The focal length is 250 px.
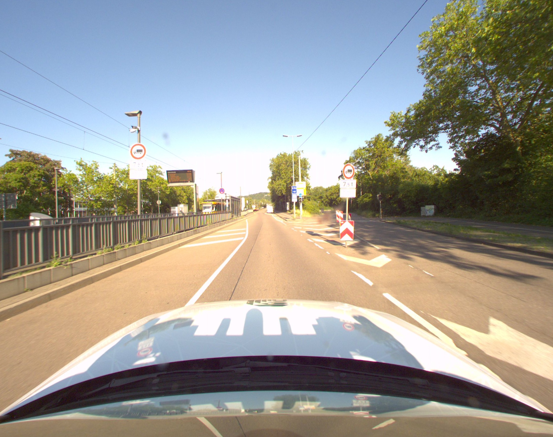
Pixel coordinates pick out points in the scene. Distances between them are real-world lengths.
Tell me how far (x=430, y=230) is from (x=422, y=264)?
407 inches

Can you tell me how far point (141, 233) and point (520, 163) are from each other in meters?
23.2

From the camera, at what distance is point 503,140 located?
18.3 m

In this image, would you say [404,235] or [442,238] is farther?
[404,235]

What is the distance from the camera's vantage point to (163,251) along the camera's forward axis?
28.5ft

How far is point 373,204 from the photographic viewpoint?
42909mm

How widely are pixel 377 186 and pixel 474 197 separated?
12.8 metres

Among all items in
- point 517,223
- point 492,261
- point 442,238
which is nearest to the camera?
point 492,261

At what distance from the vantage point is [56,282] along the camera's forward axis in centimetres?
474

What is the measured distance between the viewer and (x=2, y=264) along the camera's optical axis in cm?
388

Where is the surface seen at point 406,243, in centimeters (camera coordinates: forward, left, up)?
(1128, -567, -106)

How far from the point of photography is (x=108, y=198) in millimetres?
46604

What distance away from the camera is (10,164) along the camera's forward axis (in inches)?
1450

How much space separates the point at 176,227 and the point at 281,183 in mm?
49650

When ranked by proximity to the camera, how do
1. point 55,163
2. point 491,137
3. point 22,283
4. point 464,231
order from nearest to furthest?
point 22,283, point 464,231, point 491,137, point 55,163

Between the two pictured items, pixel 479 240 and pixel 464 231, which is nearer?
pixel 479 240

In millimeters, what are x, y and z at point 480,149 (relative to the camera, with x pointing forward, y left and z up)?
(19216, -15250, 5175)

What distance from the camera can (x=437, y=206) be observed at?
100ft

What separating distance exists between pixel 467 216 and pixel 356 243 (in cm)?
1906

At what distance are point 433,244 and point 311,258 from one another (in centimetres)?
626

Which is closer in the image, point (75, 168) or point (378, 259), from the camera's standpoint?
point (378, 259)

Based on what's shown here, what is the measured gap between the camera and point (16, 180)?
31599 millimetres

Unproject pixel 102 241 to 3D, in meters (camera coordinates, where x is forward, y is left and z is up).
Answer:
(6.33, 4.62, -0.60)
